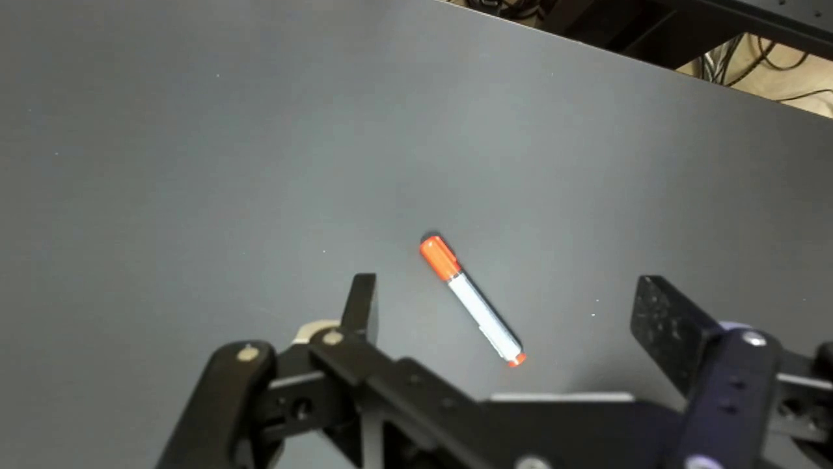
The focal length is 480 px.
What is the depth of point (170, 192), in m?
0.415
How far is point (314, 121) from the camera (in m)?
0.406
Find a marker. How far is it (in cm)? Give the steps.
Position in the image: (438, 255)
Edge pixels: (426, 239), (520, 364)
Apparent size = √((520 − 426)² + (364 − 239)²) = 156 px
Real size ≈ 13.2 cm
Distance from the camera = focal length × real size ÷ apparent size = 480 × 13.2 ÷ 156 = 40.6 cm
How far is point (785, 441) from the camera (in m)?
0.417
